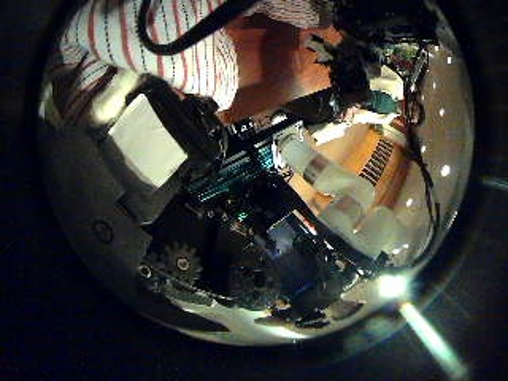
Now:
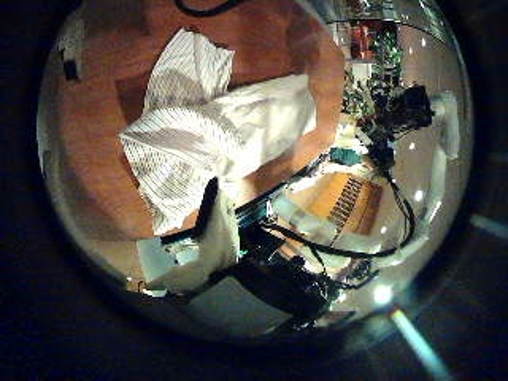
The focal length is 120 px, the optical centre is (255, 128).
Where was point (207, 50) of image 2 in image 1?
out of view
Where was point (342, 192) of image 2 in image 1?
[372, 154]
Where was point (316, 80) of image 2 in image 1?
out of view
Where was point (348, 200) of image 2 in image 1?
[378, 163]
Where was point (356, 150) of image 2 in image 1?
[391, 94]
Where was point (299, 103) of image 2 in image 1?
out of view
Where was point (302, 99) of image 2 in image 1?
out of view
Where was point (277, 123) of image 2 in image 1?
out of view
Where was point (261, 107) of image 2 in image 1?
out of view
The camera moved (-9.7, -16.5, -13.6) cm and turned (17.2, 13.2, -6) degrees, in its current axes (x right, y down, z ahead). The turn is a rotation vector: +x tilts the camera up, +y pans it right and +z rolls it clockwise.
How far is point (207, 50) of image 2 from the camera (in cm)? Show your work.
Same point in image 1: out of view, so can't triangulate
Estimated depth ≈ 14.8 cm
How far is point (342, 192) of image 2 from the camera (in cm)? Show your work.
Same point in image 1: (372, 154)
Lens distortion: too large to triangulate
Estimated depth ≈ 407.2 cm
